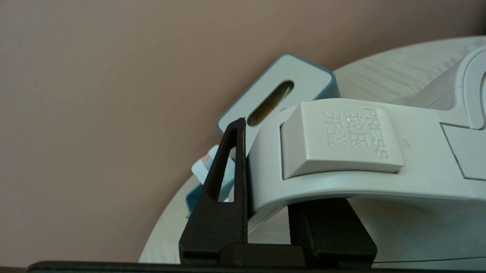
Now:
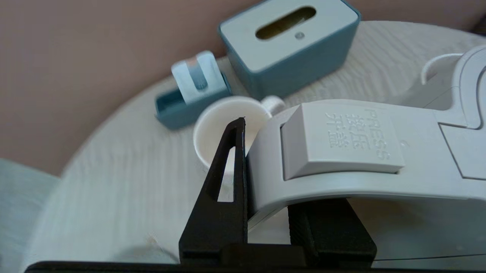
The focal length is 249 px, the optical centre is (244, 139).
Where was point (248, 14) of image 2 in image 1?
[239, 103]
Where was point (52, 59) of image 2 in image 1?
[102, 191]
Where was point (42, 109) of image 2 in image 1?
[106, 229]
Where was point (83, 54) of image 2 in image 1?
[123, 180]
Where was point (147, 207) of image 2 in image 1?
out of view
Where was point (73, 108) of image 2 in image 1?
[129, 220]
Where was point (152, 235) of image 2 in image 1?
out of view
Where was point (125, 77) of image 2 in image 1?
[160, 184]
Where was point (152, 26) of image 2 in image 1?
[166, 141]
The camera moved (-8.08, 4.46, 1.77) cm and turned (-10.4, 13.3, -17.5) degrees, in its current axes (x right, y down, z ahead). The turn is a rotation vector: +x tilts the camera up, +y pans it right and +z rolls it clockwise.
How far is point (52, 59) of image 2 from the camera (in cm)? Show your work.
Match in image 1: (102, 191)
Lens distortion: small
Corrected for the turn = (102, 191) rotated by (10.4, -13.3, 17.5) degrees = (10, 88)
Parallax in x = 10 - 52 = -42 px
Pixels from centre = 10 - 244 = -234 px
Depth = (focal length · move right - pixels from centre · move ahead) / parallax = (249 · (-8.08) - (-234) · 1.77) / (-42) = (-2011.92 - (-414.18)) / (-42) = -1597.74 / (-42) = 38.0 cm
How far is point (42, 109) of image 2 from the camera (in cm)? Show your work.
Match in image 1: (106, 229)
Lens distortion: small
Corrected for the turn = (106, 229) rotated by (10.4, -13.3, 17.5) degrees = (7, 132)
Parallax in x = 7 - 42 = -35 px
Pixels from centre = 7 - 244 = -237 px
Depth = (focal length · move right - pixels from centre · move ahead) / parallax = (249 · (-8.08) - (-237) · 1.77) / (-35) = (-2011.92 - (-419.49)) / (-35) = -1592.43 / (-35) = 45.5 cm
